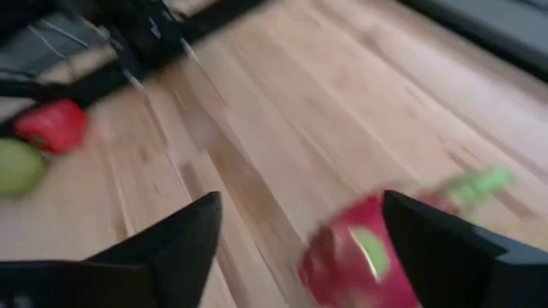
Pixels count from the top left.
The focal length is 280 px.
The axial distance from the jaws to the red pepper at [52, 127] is 285 mm.
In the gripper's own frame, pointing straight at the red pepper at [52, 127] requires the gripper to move down.
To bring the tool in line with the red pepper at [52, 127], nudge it left.
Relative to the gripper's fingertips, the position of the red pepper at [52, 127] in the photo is higher.
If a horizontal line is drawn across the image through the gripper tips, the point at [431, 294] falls below it.
